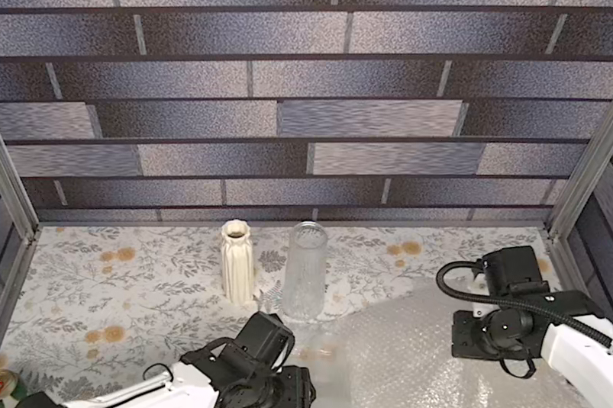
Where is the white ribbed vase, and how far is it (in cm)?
(237, 234), 98.7 cm
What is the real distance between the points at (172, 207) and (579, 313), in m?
0.869
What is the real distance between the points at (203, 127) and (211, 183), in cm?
13.7
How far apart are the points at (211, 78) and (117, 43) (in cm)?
17.1
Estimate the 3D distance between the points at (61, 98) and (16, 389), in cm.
53.6
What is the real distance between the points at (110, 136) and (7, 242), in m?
0.344
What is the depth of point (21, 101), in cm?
103.4
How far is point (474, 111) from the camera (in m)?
1.068
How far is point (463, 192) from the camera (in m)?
1.219
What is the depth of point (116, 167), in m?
1.155
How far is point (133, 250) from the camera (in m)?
1.197
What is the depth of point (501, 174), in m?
1.178
